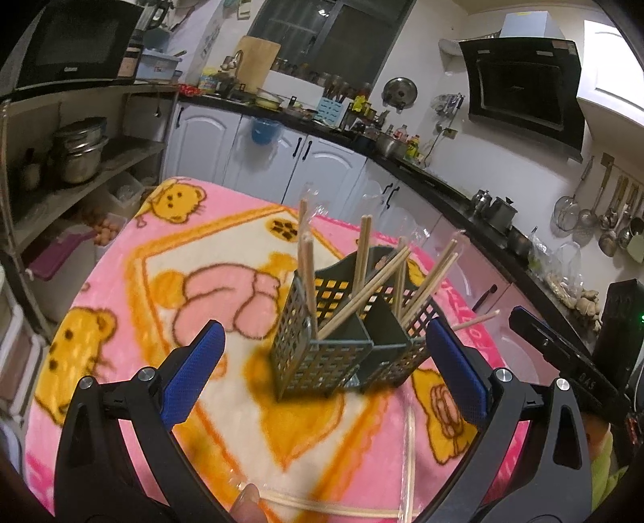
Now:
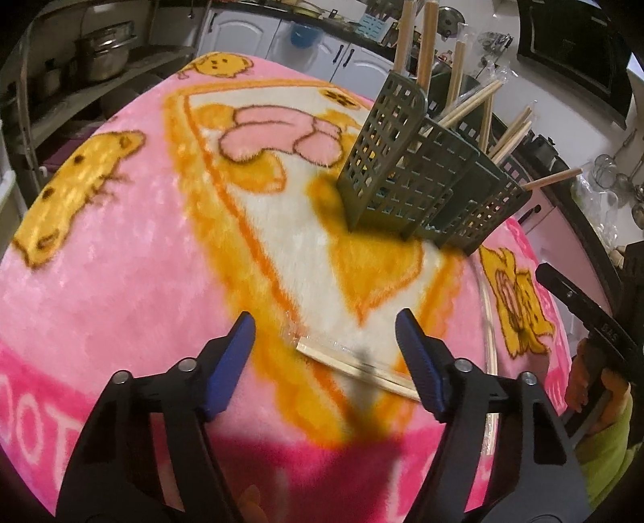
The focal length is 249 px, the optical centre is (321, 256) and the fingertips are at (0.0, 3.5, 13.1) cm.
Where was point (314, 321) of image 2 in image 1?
[250, 471]
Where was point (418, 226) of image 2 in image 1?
[337, 387]
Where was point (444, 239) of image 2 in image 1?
[368, 386]
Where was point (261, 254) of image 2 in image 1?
[212, 430]
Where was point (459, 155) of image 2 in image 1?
[354, 349]
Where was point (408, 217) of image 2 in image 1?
[326, 384]
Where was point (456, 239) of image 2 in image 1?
[380, 381]
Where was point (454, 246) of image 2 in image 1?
[380, 385]
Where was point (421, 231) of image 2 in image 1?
[341, 388]
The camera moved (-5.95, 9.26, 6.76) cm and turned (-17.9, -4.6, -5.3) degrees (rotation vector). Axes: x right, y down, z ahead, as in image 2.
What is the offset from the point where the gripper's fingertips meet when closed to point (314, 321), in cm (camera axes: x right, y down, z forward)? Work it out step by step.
Match in image 1: (250, 471)
Lens distortion: too large to triangulate
Depth: about 14.1 cm
Right of the camera = (x - centre x) * depth / focal length = (314 - 321) * 14.1 / 249 = -0.4 cm
Down from the camera = (y - centre y) * depth / focal length = (321 - 256) * 14.1 / 249 = 3.7 cm
From the fingertips = (right, down, depth) - fingertips = (-0.4, 3.7, 14.1) - (0.0, 3.5, 13.1) = (-0.4, 0.2, 1.0) cm
Between the fingers? maybe
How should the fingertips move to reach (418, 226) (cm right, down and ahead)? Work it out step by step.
Match in image 1: (337, 387)
Lens distortion: too large to triangulate
Depth: about 21.0 cm
Right of the camera: about 8.7 cm
Down from the camera: about -2.7 cm
From the fingertips = (right, down, depth) - fingertips = (8.7, -2.7, 21.0) - (0.0, 3.5, 13.1) = (8.7, -6.2, 7.9) cm
Between the fingers? no
